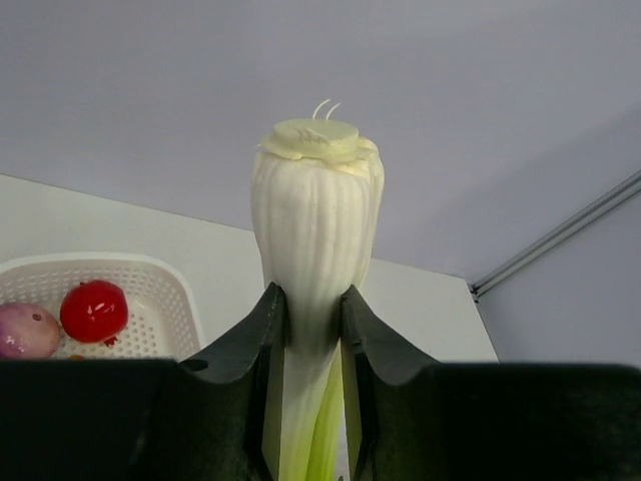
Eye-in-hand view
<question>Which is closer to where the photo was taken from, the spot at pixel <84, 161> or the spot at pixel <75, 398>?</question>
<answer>The spot at pixel <75, 398>.</answer>
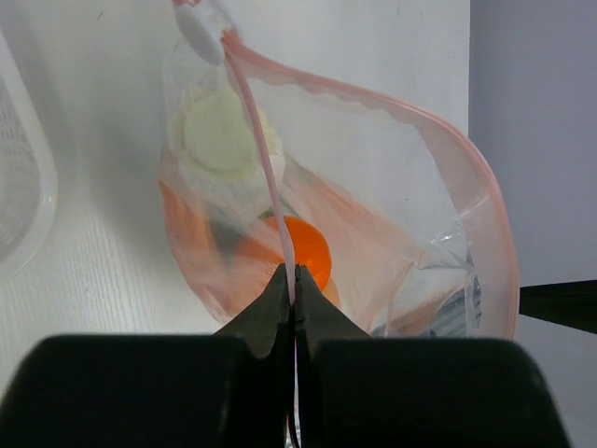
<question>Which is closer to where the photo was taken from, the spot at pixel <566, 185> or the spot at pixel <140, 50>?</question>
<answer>The spot at pixel <140, 50>.</answer>
